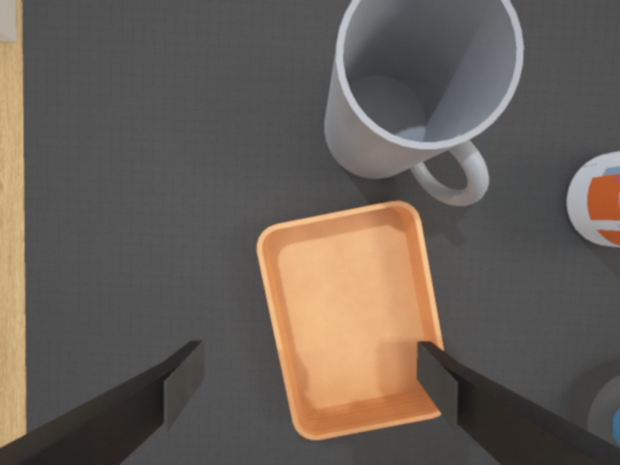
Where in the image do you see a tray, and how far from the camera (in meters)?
(351, 317), 0.253 meters

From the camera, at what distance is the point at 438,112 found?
0.22 m

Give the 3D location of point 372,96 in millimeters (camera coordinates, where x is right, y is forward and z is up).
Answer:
(49, 242, 107)

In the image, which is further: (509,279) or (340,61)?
(509,279)

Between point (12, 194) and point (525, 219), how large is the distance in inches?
60.41

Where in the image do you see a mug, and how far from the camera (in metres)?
(421,86), 0.228 metres

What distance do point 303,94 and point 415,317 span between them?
20.3 centimetres

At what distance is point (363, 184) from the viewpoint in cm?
25.0

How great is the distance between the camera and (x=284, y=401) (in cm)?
26.0

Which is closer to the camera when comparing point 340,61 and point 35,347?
point 340,61

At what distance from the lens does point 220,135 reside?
9.76 inches

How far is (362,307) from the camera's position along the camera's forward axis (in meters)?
0.25

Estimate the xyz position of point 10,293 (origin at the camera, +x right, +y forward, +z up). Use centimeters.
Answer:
(-111.1, 113.7, -22.4)

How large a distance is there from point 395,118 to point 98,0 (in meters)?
0.25

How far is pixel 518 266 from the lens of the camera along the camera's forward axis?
0.25m

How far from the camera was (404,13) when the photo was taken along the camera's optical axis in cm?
16.7

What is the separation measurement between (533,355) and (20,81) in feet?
5.29

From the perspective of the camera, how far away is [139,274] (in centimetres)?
25.4
